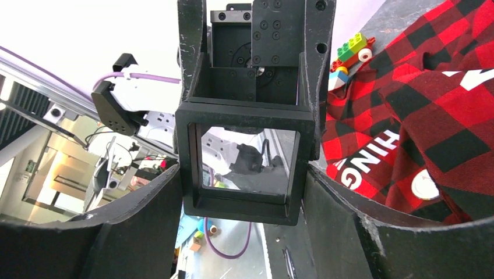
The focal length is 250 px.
The fingertips would draw even with the garment at pixel (x=410, y=114) after a forward move of 9 centimetres.
The lateral shift required before the jaws line up with the garment at pixel (x=410, y=114) is 16 centimetres to the right.
